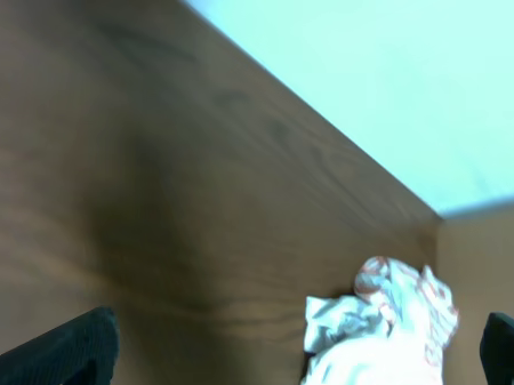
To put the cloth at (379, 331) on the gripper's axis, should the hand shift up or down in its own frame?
down

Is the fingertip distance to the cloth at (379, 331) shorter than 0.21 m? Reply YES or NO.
NO

